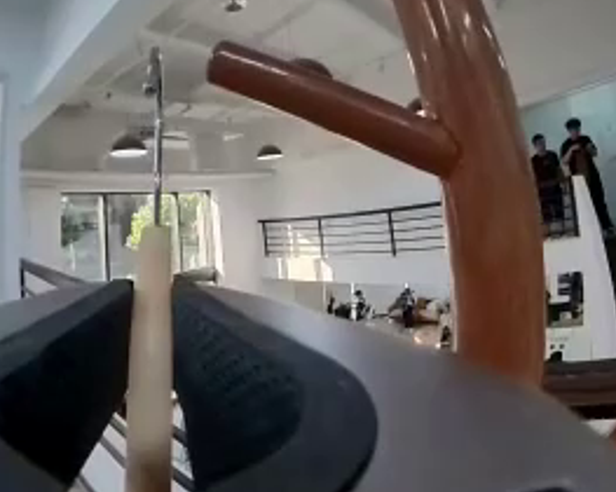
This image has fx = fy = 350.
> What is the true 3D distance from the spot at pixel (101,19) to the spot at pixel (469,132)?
approximately 1.63 metres
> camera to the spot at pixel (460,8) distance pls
approximately 0.12 metres
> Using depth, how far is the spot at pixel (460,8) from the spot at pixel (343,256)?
approximately 7.02 metres
